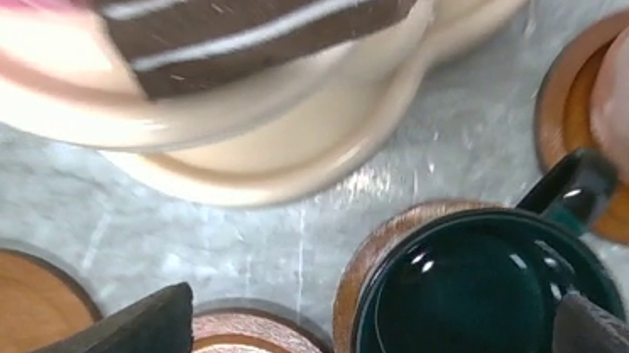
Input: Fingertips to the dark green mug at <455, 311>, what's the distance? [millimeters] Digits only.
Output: 141
